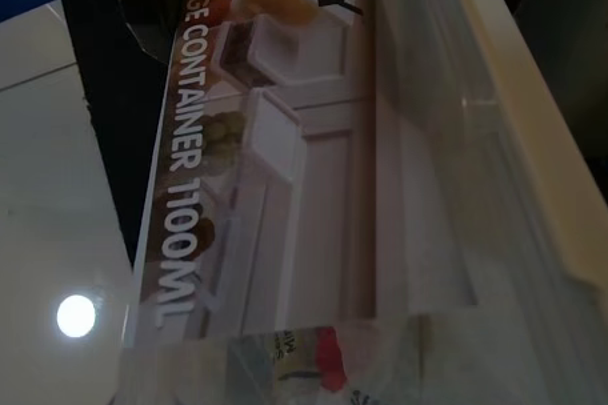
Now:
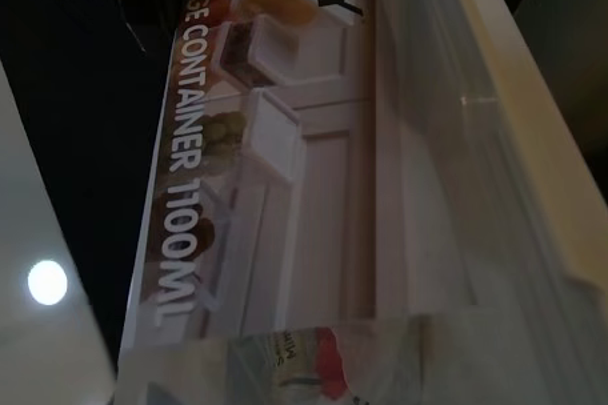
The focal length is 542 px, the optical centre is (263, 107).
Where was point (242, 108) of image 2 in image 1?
moved
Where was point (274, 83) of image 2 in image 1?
moved
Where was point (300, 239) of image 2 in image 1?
moved
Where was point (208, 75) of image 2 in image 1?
moved
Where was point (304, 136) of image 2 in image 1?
moved
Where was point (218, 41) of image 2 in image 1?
moved
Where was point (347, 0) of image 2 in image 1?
moved
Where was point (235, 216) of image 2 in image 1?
moved
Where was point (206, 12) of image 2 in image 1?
moved
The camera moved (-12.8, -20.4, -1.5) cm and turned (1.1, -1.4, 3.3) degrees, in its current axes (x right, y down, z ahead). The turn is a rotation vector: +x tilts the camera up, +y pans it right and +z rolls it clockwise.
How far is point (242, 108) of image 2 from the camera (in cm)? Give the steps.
Same point in image 1: it moved, so can't triangulate
Depth by eye ≈ 9.3 cm
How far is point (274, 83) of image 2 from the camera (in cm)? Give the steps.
Same point in image 1: it moved, so can't triangulate
Depth by eye ≈ 9.6 cm
